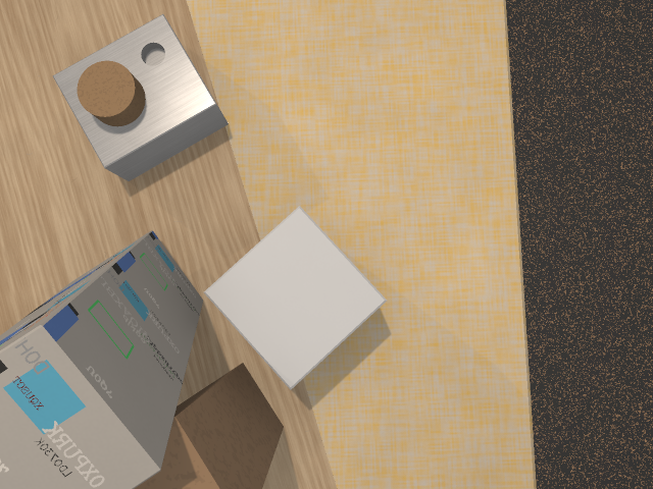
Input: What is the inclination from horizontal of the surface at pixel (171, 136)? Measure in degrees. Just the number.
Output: 89
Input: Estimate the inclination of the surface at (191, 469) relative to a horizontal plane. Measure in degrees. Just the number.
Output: 0
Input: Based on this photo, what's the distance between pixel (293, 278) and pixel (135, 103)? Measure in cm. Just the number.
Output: 11
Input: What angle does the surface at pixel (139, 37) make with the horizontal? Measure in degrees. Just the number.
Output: 0
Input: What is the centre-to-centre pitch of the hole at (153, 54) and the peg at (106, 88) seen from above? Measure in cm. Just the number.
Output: 3
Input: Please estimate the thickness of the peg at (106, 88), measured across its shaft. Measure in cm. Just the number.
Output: 3
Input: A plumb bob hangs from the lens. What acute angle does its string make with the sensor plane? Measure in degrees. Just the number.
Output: 85
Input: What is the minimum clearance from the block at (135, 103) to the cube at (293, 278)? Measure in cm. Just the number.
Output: 7
